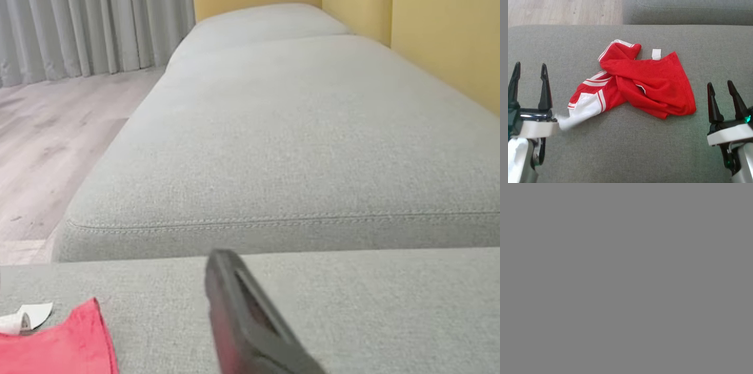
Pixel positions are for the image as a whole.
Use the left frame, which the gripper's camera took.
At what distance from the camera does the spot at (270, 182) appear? About 0.593 m.
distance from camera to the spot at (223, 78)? About 1.053 m.
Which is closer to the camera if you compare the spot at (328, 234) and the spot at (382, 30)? The spot at (328, 234).
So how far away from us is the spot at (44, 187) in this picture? About 1.618 m.
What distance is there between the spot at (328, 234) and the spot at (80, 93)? About 2.754 m.
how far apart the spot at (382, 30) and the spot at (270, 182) About 1.121 m.
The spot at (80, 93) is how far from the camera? About 3.018 m.
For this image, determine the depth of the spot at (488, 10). About 0.923 m.
